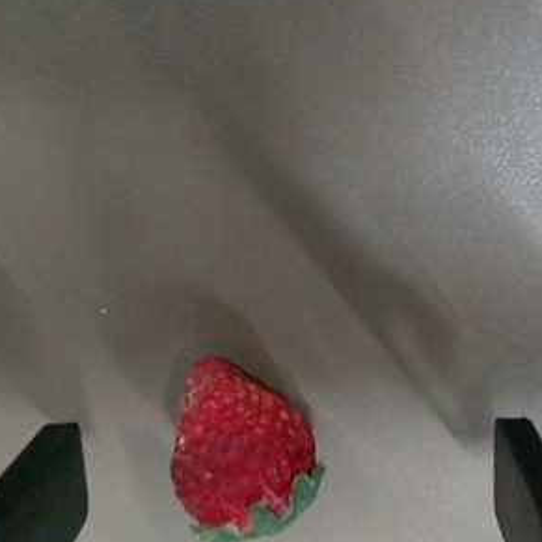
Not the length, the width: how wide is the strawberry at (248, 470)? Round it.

approximately 3 centimeters

